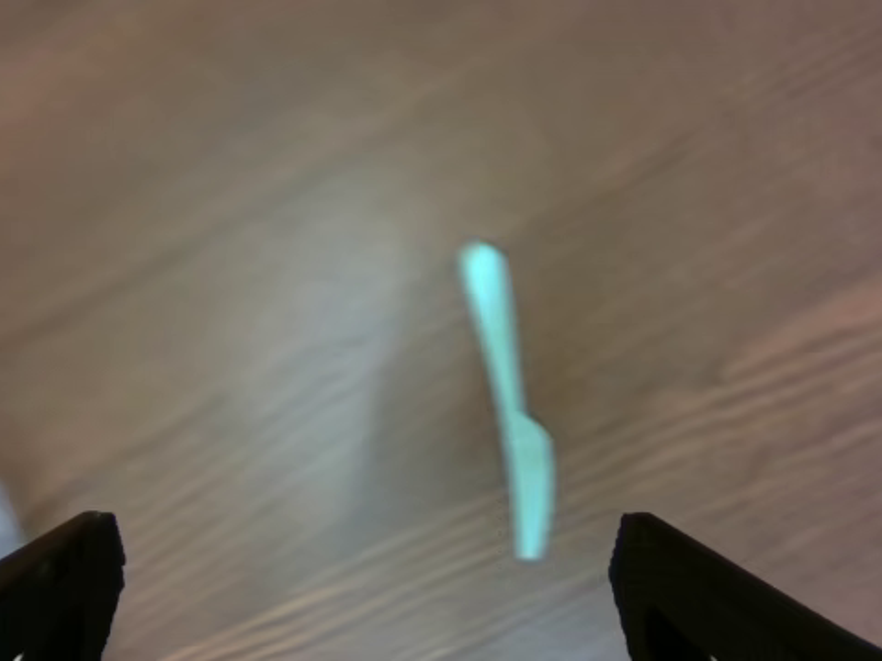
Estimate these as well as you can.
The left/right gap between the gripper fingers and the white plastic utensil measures 92 mm to the right.
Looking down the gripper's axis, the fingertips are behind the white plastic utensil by 199 mm.
